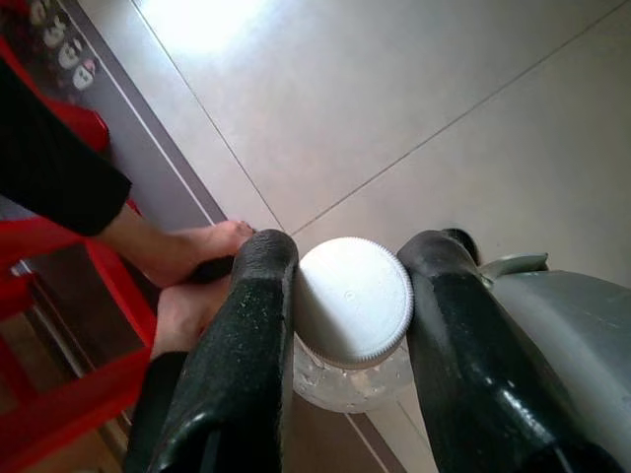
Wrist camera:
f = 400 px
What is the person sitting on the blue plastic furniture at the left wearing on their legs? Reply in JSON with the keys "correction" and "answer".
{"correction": "The plastic furniture at the left is red, not blue.", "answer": "dark trousers"}
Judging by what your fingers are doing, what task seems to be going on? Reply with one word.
Grasping
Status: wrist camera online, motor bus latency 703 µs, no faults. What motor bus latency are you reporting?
703 µs
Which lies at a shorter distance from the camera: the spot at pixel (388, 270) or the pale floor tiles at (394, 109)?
the spot at pixel (388, 270)
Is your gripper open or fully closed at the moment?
It is partly open, with its fingers on either side of a round white lid.
